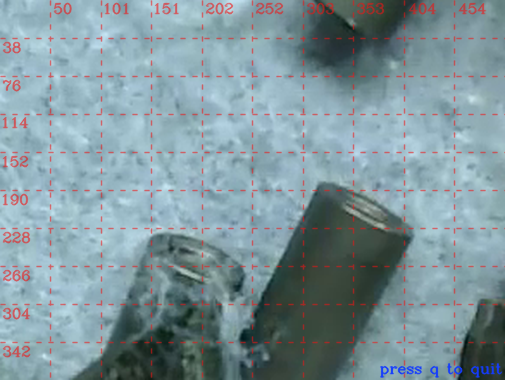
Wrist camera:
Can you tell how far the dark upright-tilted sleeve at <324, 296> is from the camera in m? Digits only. 0.122
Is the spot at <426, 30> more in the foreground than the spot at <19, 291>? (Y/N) Y.
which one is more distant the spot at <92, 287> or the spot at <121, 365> spot at <92, 287>
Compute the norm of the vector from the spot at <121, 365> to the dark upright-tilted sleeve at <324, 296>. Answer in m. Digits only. 0.033
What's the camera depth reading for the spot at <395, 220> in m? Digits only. 0.127
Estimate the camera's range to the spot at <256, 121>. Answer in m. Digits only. 0.137
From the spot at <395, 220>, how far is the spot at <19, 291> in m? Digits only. 0.074
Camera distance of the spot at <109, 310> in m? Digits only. 0.148
